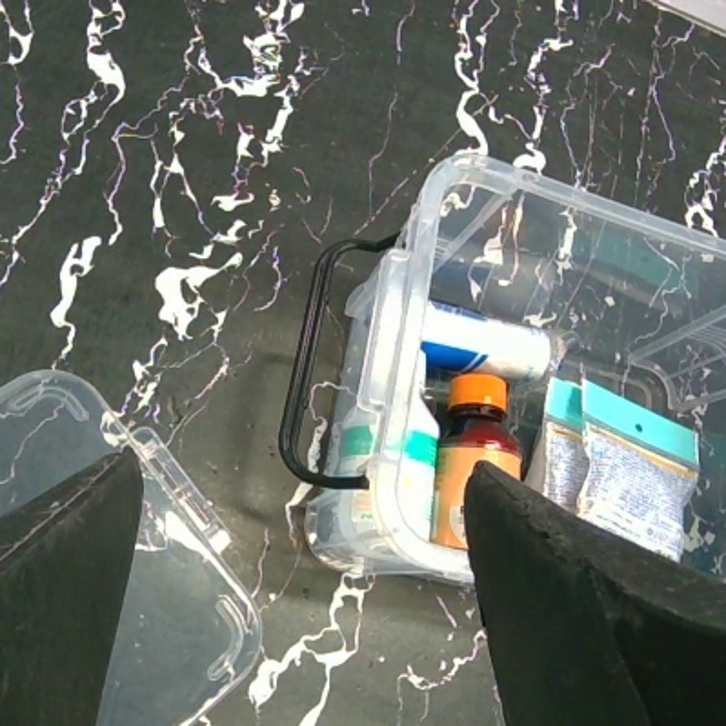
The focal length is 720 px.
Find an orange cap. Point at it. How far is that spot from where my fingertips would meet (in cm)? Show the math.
Where the fingertips would meet: pixel (298, 478), depth: about 14.9 cm
Orange cap: pixel (484, 390), depth: about 35.5 cm
Forward = object depth - fingertip depth = 35.5 - 14.9 = 20.6 cm
Right of the fingertips: about 9.0 cm
Down from the fingertips: about -1.7 cm
Distance = sqrt(forward^2 + right^2 + down^2) = sqrt(20.6^2 + 9.0^2 + (-1.7)^2) = 22.5 cm
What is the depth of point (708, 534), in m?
0.406
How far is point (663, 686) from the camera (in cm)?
6.6
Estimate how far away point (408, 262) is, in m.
0.270
